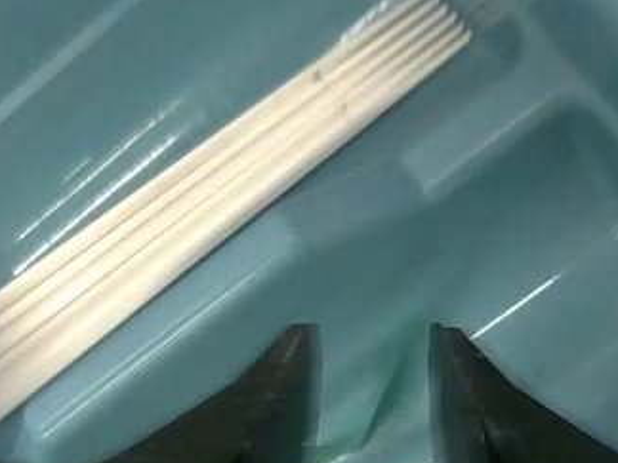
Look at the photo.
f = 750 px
| camera proximity the spot at pixel (41, 124) vs the spot at pixel (226, 370) | the spot at pixel (226, 370) |
| real distance the spot at pixel (391, 248) to the spot at pixel (575, 242) | 5.6 cm |
| the spot at pixel (391, 248) z-depth | 20.7 cm |
| the spot at pixel (565, 117) distance from viewpoint | 19.4 cm |
